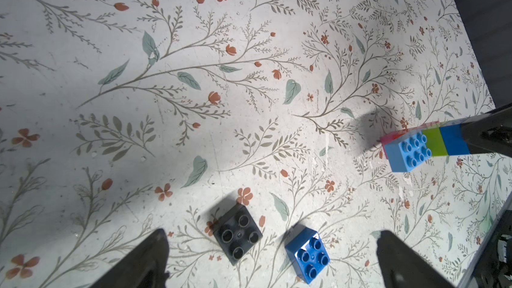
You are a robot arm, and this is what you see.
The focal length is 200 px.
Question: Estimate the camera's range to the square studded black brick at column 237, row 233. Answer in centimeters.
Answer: 16.8

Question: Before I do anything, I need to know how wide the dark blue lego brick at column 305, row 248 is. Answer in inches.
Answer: 1.4

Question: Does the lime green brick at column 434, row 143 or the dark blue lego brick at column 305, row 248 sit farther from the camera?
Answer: lime green brick

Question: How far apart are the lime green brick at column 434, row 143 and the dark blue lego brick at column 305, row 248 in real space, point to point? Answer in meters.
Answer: 0.187

